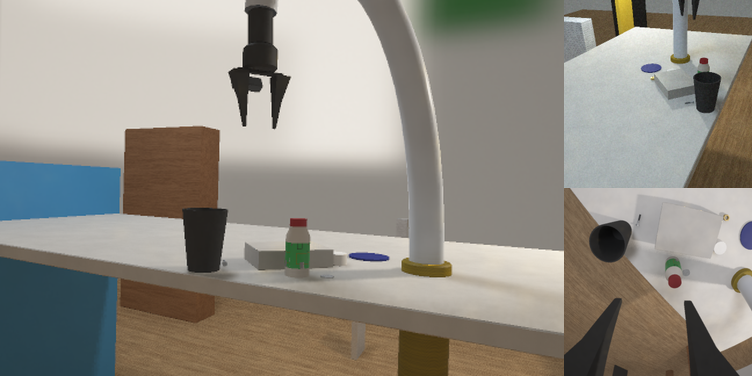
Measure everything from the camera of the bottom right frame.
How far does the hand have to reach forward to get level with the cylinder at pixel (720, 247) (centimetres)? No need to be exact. around 24 cm
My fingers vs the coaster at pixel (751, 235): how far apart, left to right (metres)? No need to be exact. 0.27 m right
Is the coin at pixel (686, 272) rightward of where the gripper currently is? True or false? true
